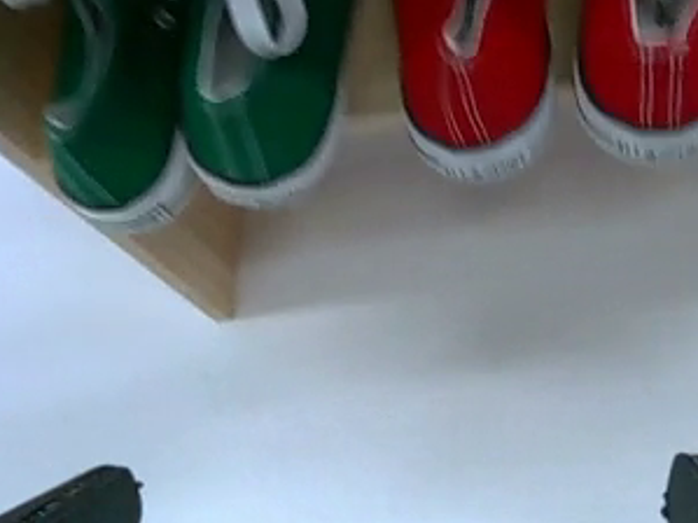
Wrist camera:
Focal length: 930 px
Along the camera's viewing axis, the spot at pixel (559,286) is 585 millimeters out.
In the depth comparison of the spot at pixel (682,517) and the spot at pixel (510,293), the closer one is the spot at pixel (682,517).
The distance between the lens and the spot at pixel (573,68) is 388 millimeters.
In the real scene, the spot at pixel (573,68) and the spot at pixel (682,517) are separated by 283 millimeters, point to point.
